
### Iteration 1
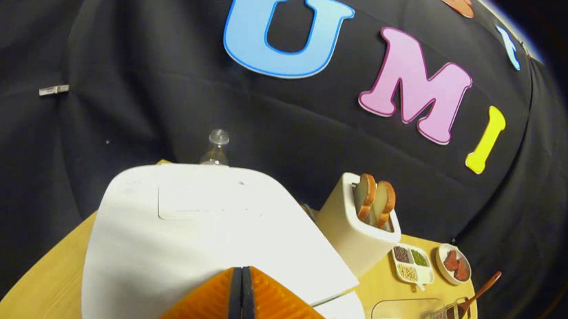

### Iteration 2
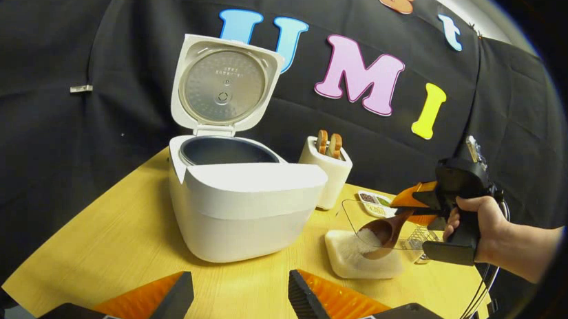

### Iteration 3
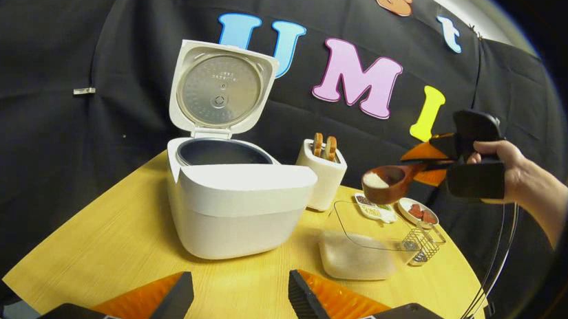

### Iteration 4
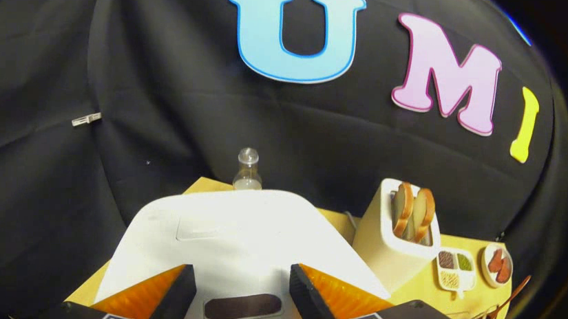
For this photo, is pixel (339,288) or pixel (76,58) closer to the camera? pixel (339,288)
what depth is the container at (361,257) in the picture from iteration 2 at 39.5 cm
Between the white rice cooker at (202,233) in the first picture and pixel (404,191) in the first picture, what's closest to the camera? the white rice cooker at (202,233) in the first picture
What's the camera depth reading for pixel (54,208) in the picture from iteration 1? 43.5 cm
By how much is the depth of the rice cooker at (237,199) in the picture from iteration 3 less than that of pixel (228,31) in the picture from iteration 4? 18.1 cm
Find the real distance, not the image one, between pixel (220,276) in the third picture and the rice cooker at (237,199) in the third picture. 16.9 cm
